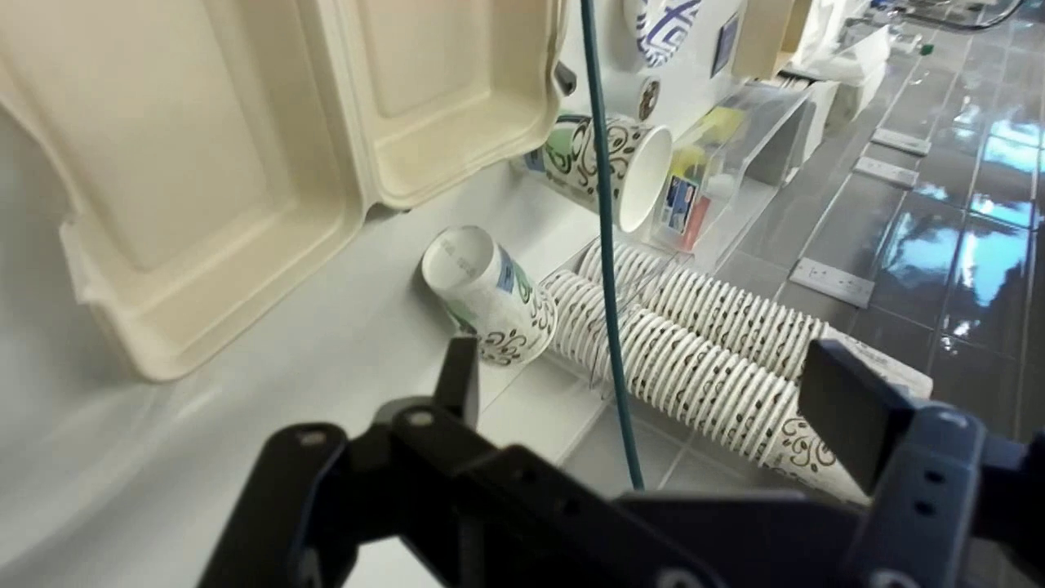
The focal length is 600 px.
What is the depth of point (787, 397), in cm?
54.9
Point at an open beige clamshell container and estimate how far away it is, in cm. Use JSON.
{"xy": [220, 154], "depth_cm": 28.6}
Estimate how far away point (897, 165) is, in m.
1.215
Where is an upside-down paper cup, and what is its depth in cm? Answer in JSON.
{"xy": [494, 297], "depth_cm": 45.8}
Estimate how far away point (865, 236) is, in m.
1.026
